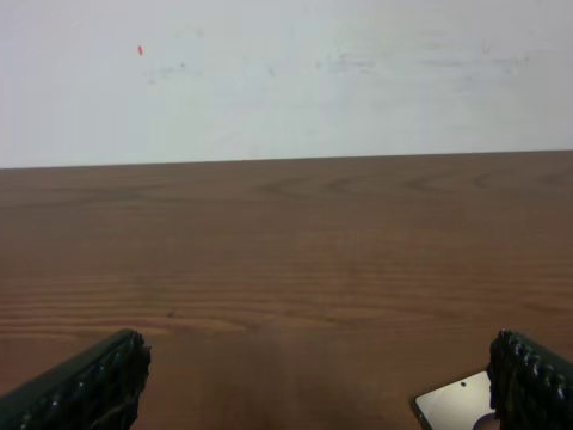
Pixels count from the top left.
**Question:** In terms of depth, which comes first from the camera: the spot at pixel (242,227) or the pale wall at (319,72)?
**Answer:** Looks like the spot at pixel (242,227).

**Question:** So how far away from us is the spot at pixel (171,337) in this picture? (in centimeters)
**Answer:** 32.1 cm, roughly.

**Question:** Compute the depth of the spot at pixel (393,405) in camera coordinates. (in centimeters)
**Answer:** Looks like 25.4 cm.

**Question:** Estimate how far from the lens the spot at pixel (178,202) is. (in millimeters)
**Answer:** Somewhere near 517 mm.

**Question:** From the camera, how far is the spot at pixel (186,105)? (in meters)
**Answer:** It's roughly 0.580 m from the lens.

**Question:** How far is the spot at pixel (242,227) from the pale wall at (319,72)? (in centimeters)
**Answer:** Best guess: 25.7 cm.

